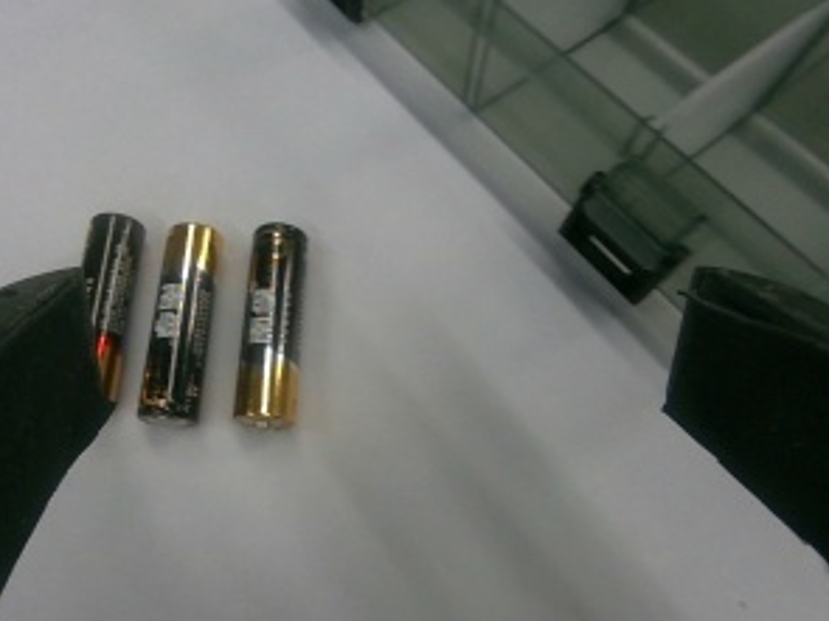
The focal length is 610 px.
object length the black-gold battery at (x=268, y=372)	5.0 cm
